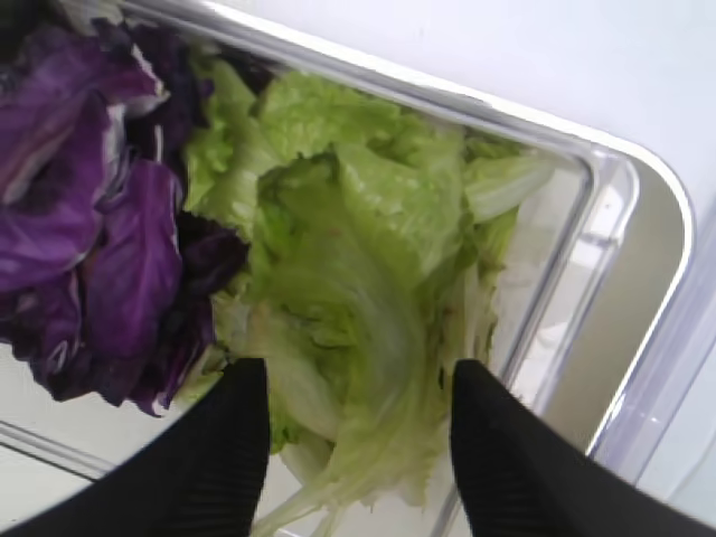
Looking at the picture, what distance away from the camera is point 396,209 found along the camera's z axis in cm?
13.1

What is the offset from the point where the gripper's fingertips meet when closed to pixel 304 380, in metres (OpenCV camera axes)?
(-0.016, 0.004, 0.037)

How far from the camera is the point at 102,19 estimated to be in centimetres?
16.0

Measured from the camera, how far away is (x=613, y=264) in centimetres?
17.8

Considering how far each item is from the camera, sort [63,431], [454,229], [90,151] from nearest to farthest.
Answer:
[454,229]
[90,151]
[63,431]

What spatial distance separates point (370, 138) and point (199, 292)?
75 millimetres

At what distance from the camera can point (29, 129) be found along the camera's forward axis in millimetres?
159

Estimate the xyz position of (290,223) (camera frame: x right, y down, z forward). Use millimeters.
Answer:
(-16, -7, 126)

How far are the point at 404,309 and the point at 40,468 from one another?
7.27 inches

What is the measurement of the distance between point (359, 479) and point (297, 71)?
117 millimetres

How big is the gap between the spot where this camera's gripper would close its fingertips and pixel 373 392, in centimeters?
3.5

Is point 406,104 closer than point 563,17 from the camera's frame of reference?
Yes

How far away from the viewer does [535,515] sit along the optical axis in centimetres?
6.5

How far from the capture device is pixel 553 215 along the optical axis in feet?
0.572

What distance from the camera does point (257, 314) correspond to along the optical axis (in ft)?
0.515

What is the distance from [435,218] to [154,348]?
0.334ft

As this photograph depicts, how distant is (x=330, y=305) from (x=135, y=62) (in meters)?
0.089

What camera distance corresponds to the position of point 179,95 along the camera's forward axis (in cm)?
14.4

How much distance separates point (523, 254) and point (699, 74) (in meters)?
0.075

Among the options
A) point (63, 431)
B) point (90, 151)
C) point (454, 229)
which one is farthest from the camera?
point (63, 431)

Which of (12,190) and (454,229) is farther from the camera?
(12,190)

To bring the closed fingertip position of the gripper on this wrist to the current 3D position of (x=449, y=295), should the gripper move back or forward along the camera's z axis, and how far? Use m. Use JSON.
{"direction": "forward", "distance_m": 0.033}

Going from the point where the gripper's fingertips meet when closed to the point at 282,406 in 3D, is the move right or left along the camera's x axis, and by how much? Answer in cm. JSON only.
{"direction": "left", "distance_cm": 2.3}

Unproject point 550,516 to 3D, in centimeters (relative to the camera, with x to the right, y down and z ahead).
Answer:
(2.3, 3.2, 6.6)

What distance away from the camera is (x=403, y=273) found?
0.441 ft

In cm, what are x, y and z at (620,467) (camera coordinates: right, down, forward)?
(9.3, 7.8, 19.9)

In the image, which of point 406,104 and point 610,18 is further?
point 610,18
